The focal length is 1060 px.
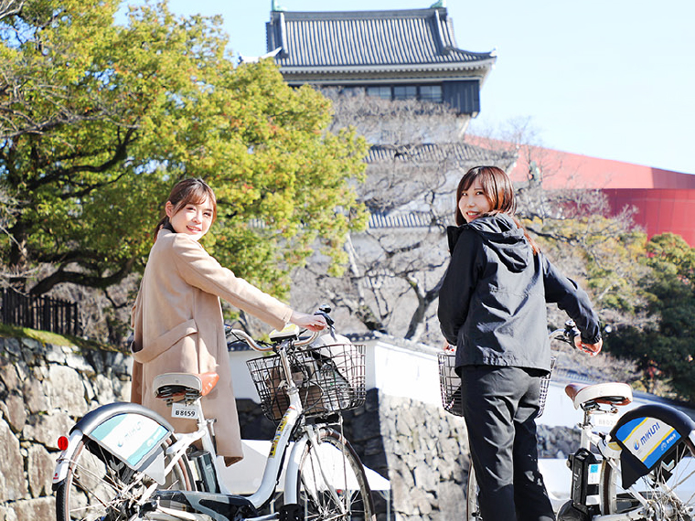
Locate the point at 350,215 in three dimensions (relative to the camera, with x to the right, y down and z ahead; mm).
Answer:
(54, -829, 19517)

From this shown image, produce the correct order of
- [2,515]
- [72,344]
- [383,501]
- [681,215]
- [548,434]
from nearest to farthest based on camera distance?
1. [2,515]
2. [72,344]
3. [383,501]
4. [548,434]
5. [681,215]

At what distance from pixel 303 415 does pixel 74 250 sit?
11.6 metres

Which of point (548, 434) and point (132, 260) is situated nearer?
point (132, 260)

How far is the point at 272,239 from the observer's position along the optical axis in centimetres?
1569

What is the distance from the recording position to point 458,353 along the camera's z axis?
381 centimetres

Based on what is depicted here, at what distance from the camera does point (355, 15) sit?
39542mm

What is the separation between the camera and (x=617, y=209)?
44957 millimetres

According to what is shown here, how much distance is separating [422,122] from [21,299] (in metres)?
14.3

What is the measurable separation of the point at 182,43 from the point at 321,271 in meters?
9.72

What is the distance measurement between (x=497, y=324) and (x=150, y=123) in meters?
10.8

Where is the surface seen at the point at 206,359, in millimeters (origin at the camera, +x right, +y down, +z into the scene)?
(-542, 381, 4041)

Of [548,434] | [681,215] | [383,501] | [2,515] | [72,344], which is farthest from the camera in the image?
[681,215]

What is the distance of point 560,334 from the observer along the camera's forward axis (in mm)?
4384

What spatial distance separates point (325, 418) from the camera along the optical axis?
4224 mm

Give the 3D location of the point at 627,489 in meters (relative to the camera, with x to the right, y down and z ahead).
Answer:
(1.00, 0.82, 3.86)

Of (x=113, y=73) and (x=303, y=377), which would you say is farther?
(x=113, y=73)

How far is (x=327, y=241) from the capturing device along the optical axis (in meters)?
18.5

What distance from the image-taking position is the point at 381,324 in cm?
2349

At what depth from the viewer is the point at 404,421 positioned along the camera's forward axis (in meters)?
19.9

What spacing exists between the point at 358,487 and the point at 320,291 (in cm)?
1847

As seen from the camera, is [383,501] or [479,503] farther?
[383,501]

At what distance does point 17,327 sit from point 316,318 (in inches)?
444
